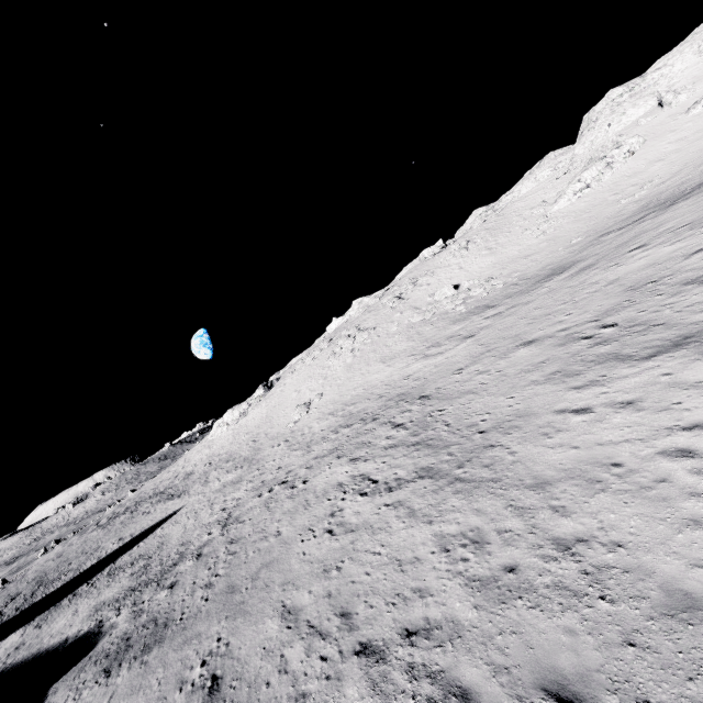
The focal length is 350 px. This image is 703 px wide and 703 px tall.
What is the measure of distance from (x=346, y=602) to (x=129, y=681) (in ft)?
28.7

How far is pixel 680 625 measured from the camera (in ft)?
19.0

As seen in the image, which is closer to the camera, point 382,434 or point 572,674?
point 572,674

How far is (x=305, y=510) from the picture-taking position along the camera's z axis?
16.8 m

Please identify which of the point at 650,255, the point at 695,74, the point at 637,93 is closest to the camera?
the point at 650,255

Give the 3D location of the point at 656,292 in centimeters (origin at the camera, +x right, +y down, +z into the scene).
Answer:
(1364, -263, 1573)

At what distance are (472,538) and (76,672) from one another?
59.0ft

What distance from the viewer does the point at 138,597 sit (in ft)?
63.4

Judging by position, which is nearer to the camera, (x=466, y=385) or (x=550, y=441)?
(x=550, y=441)

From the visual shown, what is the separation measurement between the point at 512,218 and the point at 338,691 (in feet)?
182

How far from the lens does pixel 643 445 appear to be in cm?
938

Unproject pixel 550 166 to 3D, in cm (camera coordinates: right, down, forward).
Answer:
(3231, -3000, 5697)

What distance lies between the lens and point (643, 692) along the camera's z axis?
5.28m

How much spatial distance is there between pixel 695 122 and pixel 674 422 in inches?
1869

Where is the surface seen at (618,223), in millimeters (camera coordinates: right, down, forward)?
(23577, -11280, 30984)

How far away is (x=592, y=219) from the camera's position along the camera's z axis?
3653cm

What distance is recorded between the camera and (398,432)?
19.1m

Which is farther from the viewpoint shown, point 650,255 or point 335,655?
point 650,255

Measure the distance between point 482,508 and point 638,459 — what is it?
423cm

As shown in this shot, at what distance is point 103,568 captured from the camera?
28.9 meters

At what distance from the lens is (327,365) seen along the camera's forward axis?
46.5 meters

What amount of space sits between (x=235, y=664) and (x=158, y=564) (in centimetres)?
1693

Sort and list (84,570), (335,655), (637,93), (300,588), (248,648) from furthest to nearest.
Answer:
(637,93) > (84,570) > (300,588) > (248,648) > (335,655)
